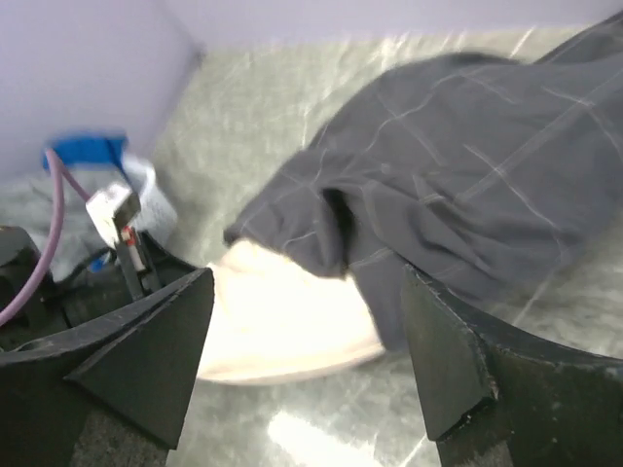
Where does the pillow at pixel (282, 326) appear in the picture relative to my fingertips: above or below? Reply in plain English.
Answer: The pillow at pixel (282, 326) appears below the fingertips in the picture.
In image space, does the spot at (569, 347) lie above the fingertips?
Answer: No.
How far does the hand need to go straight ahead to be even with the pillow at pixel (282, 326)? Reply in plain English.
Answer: About 0.046 m.
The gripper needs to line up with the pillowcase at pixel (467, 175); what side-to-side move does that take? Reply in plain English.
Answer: It's 0.121 m right.
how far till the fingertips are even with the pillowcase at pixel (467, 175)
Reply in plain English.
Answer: 0.146 m along the approach axis.
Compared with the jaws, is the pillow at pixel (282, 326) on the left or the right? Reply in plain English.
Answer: Pretty sure it's left.
